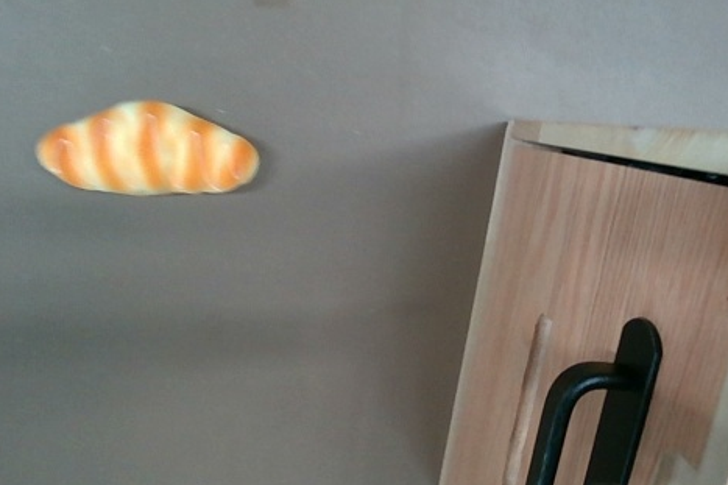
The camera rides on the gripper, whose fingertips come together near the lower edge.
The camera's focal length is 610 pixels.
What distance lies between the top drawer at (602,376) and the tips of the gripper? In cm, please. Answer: 10.3 centimetres
